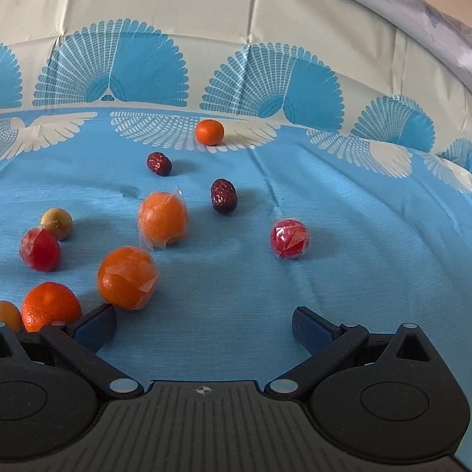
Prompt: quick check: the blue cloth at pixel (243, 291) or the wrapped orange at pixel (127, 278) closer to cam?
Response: The wrapped orange.

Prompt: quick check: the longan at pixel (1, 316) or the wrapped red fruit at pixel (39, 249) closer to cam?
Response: The longan.

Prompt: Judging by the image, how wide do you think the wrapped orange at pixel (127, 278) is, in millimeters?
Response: 33 millimeters.

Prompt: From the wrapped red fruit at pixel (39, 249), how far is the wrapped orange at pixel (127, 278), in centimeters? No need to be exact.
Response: 7 centimeters.

